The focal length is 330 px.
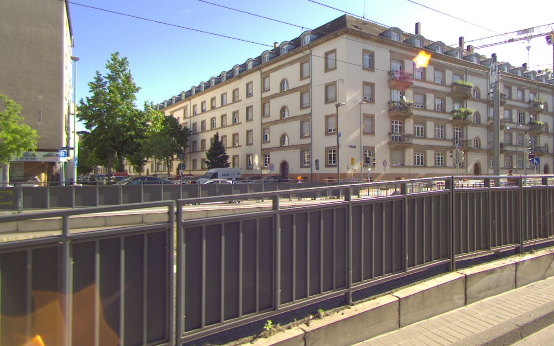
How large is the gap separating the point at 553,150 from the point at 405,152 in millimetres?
34456

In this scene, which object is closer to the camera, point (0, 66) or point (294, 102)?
point (0, 66)

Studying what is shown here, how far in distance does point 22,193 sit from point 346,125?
2660 cm

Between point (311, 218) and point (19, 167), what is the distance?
28550 mm

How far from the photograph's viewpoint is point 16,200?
10663 mm

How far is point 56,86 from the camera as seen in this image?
27.6 meters

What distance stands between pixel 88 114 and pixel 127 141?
4.66 meters

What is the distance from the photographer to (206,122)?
5573 cm

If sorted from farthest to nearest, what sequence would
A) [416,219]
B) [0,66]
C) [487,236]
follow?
[0,66] > [487,236] > [416,219]

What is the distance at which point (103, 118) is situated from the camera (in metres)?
37.7

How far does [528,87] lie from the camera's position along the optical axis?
49.7 metres

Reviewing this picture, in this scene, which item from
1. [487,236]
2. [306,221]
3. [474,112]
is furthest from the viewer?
[474,112]

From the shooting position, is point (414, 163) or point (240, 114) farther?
point (240, 114)

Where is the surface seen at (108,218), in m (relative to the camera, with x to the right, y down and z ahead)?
(-4.88, 1.28, 9.82)

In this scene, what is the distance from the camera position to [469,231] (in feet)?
12.0

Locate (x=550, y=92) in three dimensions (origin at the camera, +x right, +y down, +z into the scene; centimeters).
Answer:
(4473, -1260, 5328)

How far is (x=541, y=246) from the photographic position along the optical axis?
4462 millimetres

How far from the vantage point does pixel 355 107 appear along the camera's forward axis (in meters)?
32.8

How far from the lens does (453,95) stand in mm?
40711

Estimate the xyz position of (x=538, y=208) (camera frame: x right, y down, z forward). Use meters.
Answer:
(3.60, 0.47, 4.52)

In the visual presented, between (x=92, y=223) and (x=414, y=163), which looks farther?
(x=414, y=163)

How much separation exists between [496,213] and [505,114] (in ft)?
174

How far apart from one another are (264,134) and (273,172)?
5427 mm
